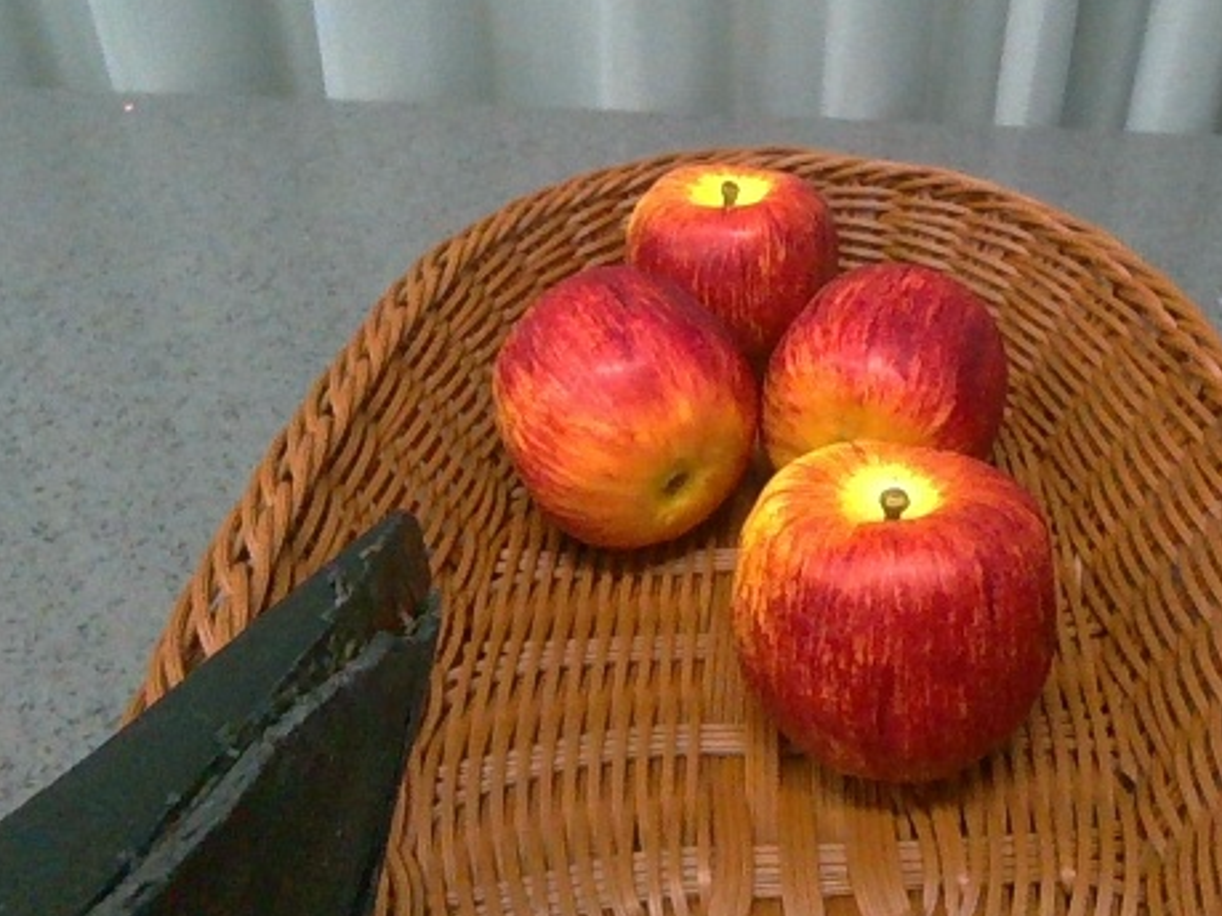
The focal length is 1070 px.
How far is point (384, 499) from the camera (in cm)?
25.8
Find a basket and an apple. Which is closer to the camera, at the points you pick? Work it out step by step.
Basket: at (597, 773), depth ≈ 23.4 cm
Apple: at (621, 387), depth ≈ 26.2 cm
Compare the depths: 23.4 < 26.2
Closer to the camera: basket
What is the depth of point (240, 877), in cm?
6.7
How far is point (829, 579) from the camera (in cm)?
20.3
